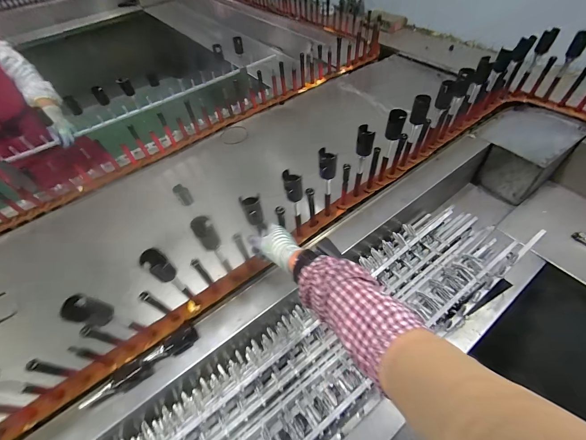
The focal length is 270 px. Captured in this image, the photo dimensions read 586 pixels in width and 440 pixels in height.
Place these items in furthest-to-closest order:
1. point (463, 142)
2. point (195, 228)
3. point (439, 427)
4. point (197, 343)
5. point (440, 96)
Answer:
point (463, 142) → point (440, 96) → point (197, 343) → point (195, 228) → point (439, 427)

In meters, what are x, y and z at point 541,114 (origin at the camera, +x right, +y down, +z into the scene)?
(0.857, -0.362, 0.935)

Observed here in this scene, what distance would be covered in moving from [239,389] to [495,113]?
1226mm

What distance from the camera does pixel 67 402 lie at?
0.541m

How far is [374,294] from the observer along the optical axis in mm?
365

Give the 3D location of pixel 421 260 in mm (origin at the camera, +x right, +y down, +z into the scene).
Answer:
(363, 115, 766)

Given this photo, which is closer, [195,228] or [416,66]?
[195,228]

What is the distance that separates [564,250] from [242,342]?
1050 mm

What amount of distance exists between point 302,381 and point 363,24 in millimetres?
1644

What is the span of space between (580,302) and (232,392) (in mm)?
985

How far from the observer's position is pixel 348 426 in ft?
1.524

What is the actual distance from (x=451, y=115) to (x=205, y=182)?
87.1cm

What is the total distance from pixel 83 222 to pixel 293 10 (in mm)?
1764

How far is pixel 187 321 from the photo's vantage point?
0.628 metres

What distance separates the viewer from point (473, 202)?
104.0 centimetres

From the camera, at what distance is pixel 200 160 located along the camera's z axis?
1.052 m

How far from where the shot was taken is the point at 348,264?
1.411 feet

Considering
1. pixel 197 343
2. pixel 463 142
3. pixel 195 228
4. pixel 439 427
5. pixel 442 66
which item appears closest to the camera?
pixel 439 427

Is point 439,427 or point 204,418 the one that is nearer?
point 439,427

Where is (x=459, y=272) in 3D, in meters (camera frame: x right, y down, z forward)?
(0.464, 0.146, 0.758)

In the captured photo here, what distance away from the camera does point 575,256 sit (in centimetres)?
86.3

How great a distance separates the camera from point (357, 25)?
4.759ft
